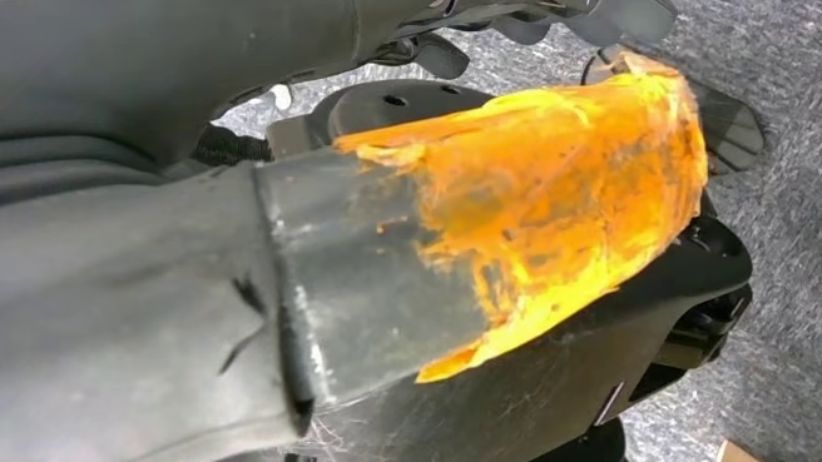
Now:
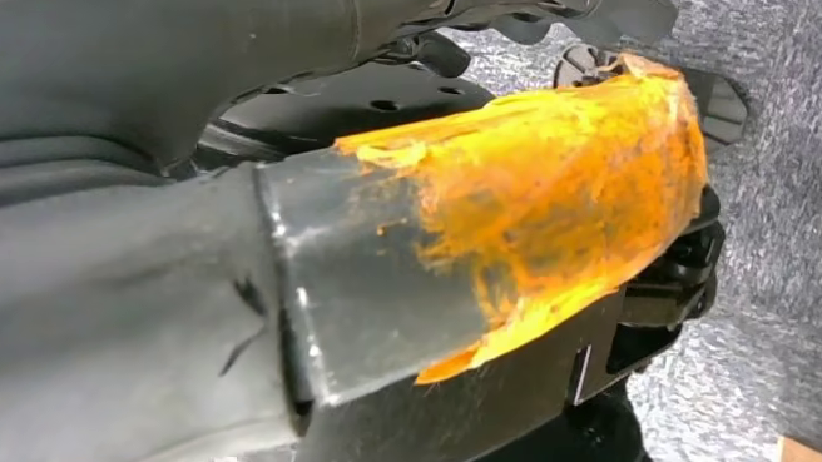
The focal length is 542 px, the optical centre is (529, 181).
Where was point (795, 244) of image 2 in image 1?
[778, 274]
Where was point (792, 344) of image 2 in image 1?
[755, 362]
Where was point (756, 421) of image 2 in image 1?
[706, 423]
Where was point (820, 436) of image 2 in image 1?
[761, 446]
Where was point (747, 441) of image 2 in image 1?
[694, 438]
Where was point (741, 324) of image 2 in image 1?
hidden
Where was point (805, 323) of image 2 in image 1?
[771, 346]
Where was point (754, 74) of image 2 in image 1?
[778, 110]
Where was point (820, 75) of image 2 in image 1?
out of view
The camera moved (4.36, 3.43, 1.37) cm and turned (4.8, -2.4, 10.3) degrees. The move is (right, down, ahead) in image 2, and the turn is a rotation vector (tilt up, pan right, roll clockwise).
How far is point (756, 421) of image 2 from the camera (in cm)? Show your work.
Same point in image 1: (706, 423)
Lens distortion: small
Corrected for the turn = (706, 423) rotated by (-4.8, 2.4, -10.3) degrees = (786, 444)
Parallax in x = 786 - 756 = 30 px
Pixels from centre = 786 - 529 = 257 px
Depth = (focal length * move right - pixels from centre * move ahead) / parallax = (542 * 4.36 - 257 * 1.37) / 30 = (2363.12 - 352.09) / 30 = 2011.03 / 30 = 67.0 cm
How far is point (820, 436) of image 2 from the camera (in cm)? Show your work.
Same point in image 1: (761, 446)
Lens distortion: small
Corrected for the turn = (761, 446) rotated by (-4.8, 2.4, -10.3) degrees = (850, 459)
Parallax in x = 850 - 820 = 30 px
Pixels from centre = 850 - 529 = 321 px
Depth = (focal length * move right - pixels from centre * move ahead) / parallax = (542 * 4.36 - 321 * 1.37) / 30 = (2363.12 - 439.77) / 30 = 1923.35 / 30 = 64.1 cm
